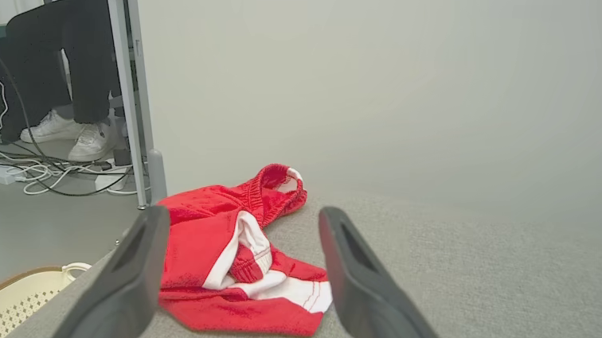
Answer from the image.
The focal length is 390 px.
Q1. How far back from the lens is pixel [564, 100] in centimetres?
A1. 65 centimeters.

Q2. Guess how far pixel [539, 37] is from the lens. In centimetres, please.
A2. 63 centimeters.

Q3. Please tell me the depth of pixel [261, 256] as seen from the camera. In centimetres, please.
A3. 30 centimeters.

Q4. I'd like to know which is nearer the camera: pixel [88, 313] or pixel [268, 72].
A4. Pixel [88, 313].

Q5. So how far away from us is pixel [359, 145] in this picture in centimetres?
A5. 79 centimeters.

Q6. Distance, pixel [539, 37] to pixel [261, 256] in centimetres?
A6. 58 centimeters.

Q7. In this image, is pixel [335, 55] over 32 centimeters away from the camera? Return a boolean.
A7. True

